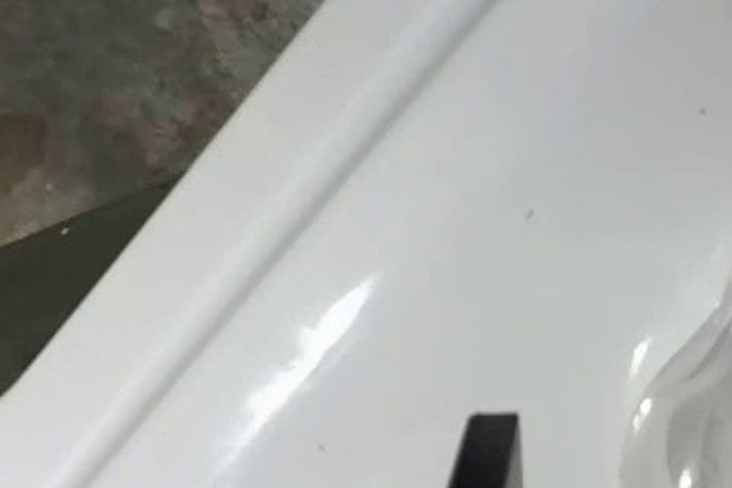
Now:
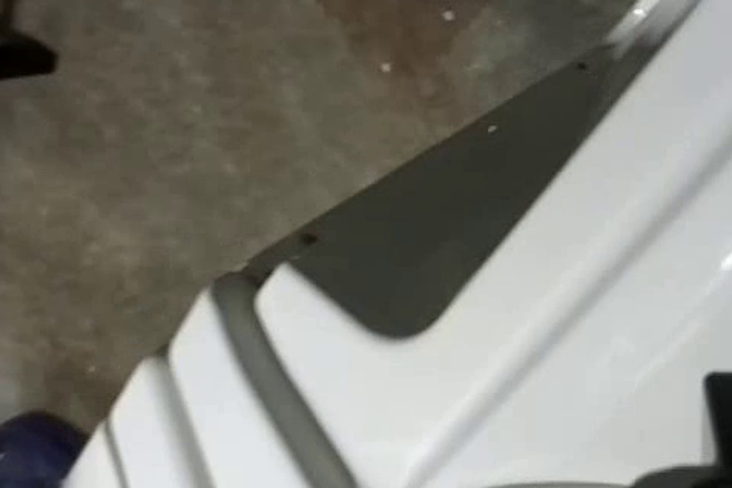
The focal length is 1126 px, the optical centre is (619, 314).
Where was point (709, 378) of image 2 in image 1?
moved
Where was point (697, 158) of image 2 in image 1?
[370, 93]
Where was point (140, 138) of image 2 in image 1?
out of view
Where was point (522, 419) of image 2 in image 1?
[146, 457]
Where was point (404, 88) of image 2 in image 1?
out of view
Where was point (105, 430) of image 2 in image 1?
out of view
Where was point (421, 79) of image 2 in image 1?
out of view
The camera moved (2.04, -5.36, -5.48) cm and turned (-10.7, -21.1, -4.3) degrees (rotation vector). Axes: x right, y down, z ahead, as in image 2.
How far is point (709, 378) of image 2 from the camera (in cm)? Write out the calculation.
In image 1: it moved, so can't triangulate
Depth by eye ≈ 16.5 cm
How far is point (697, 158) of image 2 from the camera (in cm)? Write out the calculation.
In image 1: (370, 93)
Lens distortion: small
With the camera's turn undone = (370, 93) rotated by (10.7, 21.1, 4.3) degrees = (815, -138)
Shift in y = -138 - 158 = -296 px
Pixels from centre = -138 - 314 = -452 px
Depth = (focal length * move down - pixels from centre * move ahead) / shift = (1126 * (-5.36) - (-452) * (-5.48)) / (-296) = (-6035.36 - 2476.96) / (-296) = -8512.32 / (-296) = 28.8 cm
